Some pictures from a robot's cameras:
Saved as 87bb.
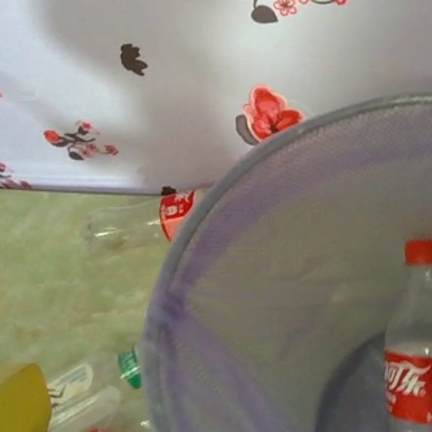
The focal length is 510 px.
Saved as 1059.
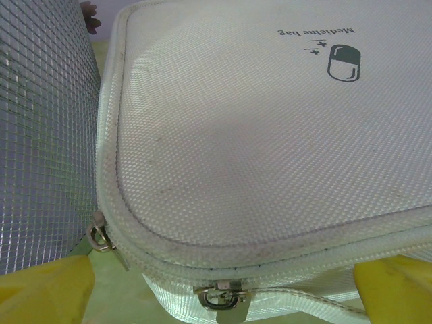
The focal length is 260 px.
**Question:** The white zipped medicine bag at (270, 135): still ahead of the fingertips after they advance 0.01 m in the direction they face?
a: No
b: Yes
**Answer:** b

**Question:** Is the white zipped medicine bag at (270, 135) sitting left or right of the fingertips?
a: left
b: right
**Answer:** b

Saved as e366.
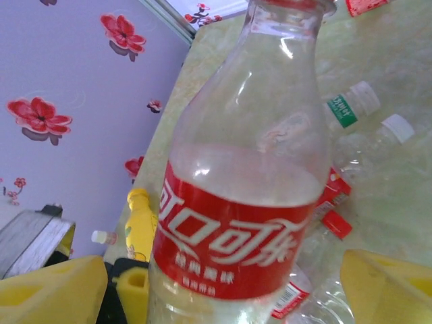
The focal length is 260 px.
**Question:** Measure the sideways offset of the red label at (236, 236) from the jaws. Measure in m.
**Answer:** right 0.004 m

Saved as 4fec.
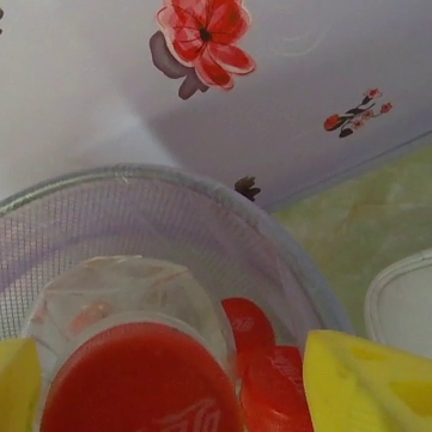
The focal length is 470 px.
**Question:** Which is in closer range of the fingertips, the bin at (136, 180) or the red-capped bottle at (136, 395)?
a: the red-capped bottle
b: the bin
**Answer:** a

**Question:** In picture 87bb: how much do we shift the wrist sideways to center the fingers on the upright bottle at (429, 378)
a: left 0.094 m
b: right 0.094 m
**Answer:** b

